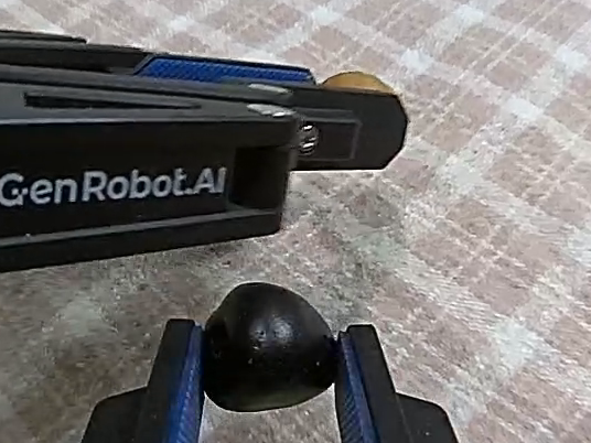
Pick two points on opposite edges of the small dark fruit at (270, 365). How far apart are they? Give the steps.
Physical size ≈ 2.3 cm
Opposite edges: (270, 284), (270, 410)
Size in the image = 410 - 284 = 126 px
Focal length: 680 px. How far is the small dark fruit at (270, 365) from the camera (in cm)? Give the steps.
Distance = focal length × physical size / size in the image = 680 × 2.3 / 126 = 12.4 cm
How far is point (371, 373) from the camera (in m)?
0.10
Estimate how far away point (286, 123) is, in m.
0.10
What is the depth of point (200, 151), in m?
0.09
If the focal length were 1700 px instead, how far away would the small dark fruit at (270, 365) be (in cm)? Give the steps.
Distance = focal length × physical size / size in the image = 1700 × 2.3 / 126 = 31.0 cm
